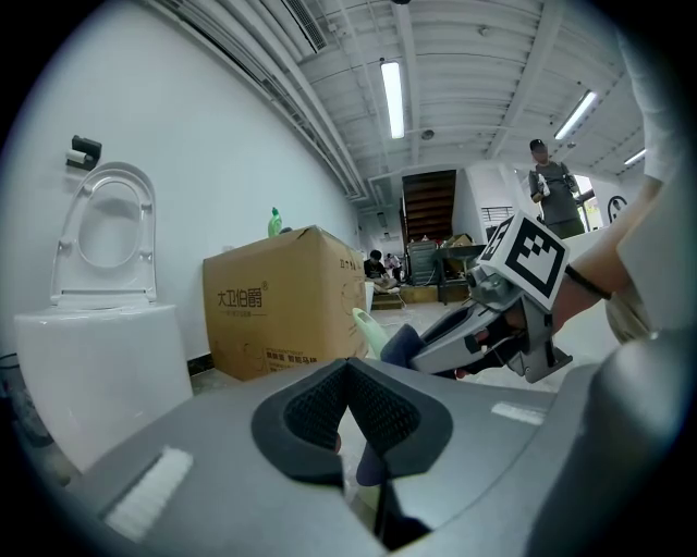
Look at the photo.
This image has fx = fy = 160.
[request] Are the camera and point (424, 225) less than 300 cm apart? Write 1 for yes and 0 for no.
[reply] 0
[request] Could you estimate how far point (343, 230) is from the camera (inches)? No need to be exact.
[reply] 128 in.
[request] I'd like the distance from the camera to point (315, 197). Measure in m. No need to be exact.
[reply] 2.21 m.
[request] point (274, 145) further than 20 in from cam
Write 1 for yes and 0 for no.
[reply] 1
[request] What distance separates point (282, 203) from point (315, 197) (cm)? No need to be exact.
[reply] 81 cm.
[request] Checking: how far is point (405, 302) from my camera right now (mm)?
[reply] 2894 mm.
